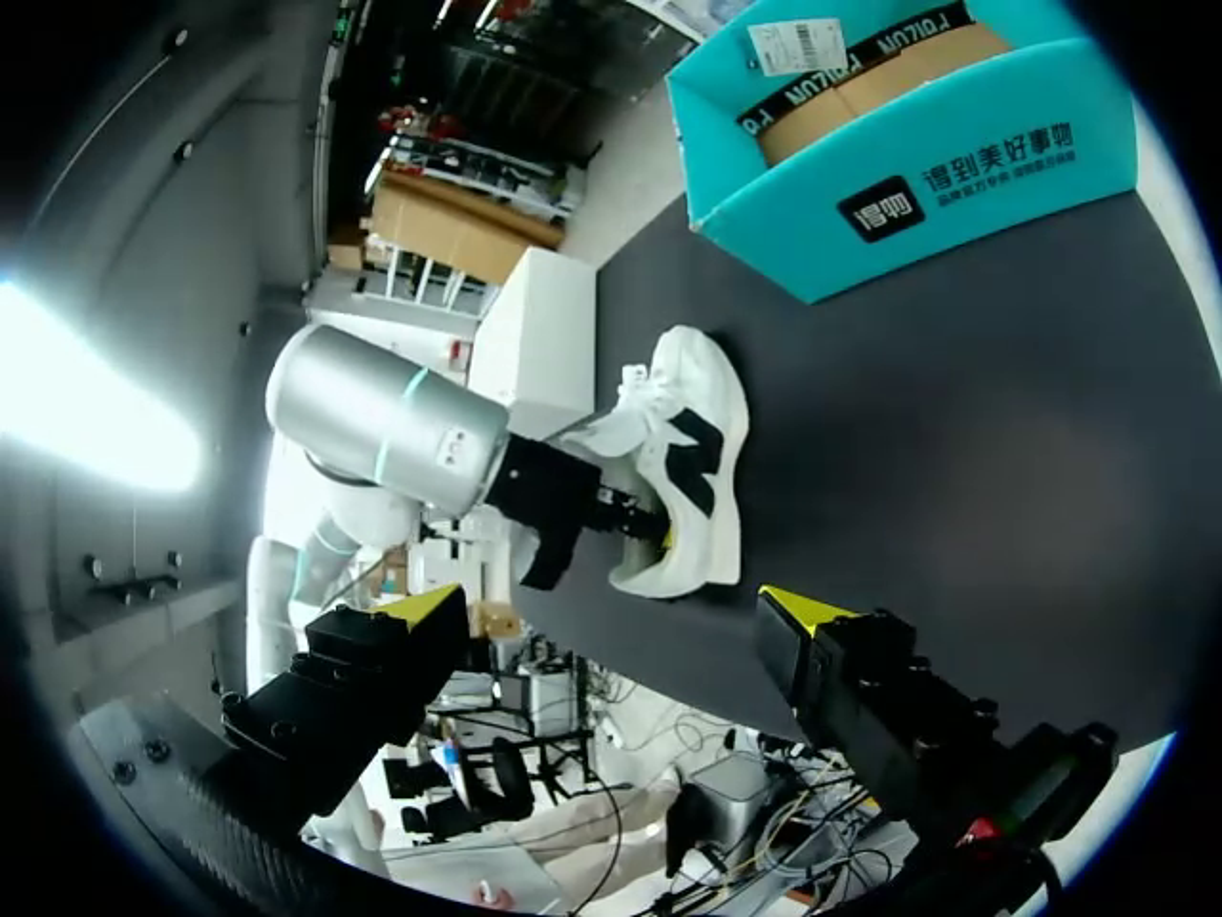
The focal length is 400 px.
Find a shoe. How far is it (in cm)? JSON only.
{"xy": [680, 419], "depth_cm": 39.0}
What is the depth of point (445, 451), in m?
0.26
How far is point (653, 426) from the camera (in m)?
0.38
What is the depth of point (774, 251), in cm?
27.0
